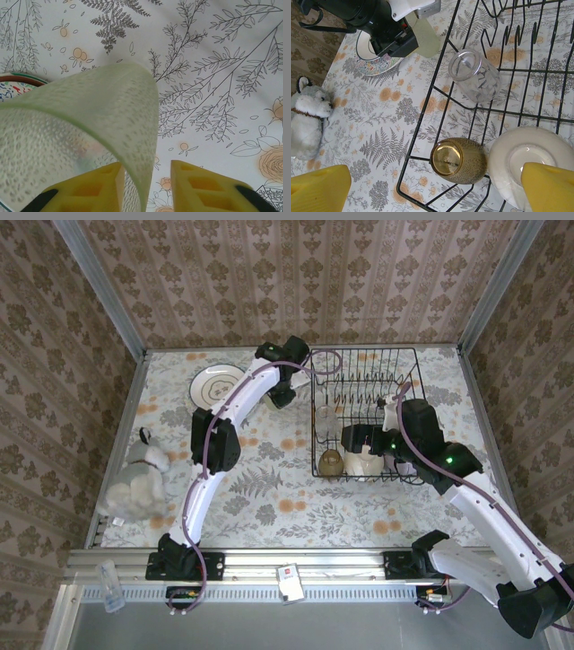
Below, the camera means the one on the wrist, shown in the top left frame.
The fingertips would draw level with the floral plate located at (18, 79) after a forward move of 11 centimetres.
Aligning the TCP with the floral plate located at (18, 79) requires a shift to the left.
